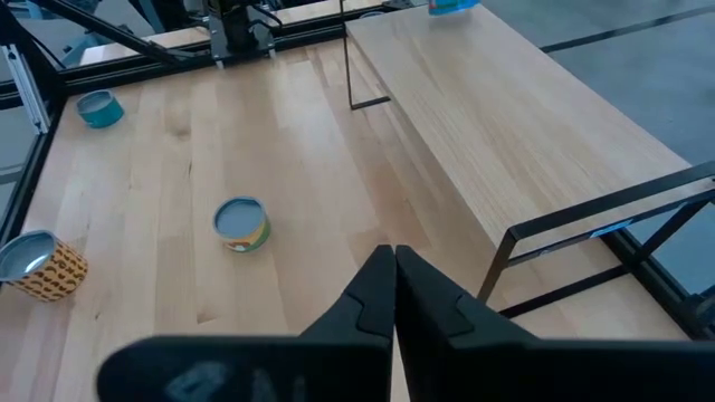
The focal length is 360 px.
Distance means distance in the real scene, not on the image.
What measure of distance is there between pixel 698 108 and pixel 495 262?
7.976ft

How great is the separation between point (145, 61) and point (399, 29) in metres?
0.547

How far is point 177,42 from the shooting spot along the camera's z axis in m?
0.787

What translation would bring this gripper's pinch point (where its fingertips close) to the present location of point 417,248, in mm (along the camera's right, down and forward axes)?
(65, 42, 332)

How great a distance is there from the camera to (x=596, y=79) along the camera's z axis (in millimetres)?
2133

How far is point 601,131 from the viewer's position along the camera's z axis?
13.29 inches

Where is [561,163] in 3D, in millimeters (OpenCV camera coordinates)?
(181, -31, 315)

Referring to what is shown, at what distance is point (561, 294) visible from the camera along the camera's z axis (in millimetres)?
394

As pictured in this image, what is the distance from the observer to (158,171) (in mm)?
552

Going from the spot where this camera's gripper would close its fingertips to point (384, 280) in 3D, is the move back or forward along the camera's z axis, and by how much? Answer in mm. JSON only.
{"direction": "back", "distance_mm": 32}

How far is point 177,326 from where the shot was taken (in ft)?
1.301

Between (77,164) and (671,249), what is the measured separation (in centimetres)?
83.0

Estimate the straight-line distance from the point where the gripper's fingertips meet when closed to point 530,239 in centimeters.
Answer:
17.7

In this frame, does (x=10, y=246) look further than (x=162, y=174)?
No

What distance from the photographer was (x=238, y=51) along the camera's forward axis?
72.1cm

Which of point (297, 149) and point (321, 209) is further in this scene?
point (297, 149)

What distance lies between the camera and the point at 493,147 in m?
0.333

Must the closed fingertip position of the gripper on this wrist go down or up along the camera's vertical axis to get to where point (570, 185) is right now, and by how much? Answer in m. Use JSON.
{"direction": "up", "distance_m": 0.030}

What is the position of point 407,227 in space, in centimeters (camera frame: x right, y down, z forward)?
(6.6, 3.6, 46.2)

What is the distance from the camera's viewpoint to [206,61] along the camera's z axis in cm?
73.2

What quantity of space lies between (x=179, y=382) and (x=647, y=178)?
0.373 metres

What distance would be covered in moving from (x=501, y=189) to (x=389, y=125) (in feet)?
1.029

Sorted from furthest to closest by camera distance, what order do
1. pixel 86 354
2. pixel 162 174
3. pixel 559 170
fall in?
pixel 162 174 > pixel 86 354 > pixel 559 170

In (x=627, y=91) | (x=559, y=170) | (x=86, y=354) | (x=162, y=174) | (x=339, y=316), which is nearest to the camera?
(x=339, y=316)

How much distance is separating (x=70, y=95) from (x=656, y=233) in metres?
0.961

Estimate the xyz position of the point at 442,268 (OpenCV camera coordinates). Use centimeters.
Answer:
(10.3, 8.2, 42.2)

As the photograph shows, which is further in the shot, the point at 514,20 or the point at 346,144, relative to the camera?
the point at 514,20
